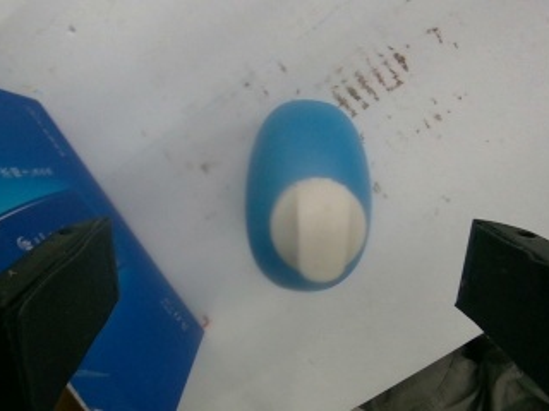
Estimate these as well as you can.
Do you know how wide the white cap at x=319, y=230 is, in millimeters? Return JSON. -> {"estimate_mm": 32}
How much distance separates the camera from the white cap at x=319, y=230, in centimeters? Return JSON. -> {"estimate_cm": 12.1}
